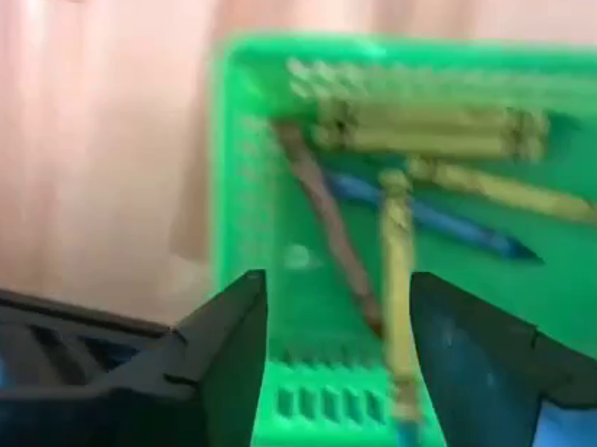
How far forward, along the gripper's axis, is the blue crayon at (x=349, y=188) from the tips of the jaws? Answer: about 60 millimetres
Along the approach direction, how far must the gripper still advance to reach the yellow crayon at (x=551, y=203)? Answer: about 58 millimetres
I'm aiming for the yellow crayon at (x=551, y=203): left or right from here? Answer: right
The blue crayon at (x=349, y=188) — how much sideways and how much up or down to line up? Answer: 8 millimetres right, 6 millimetres up
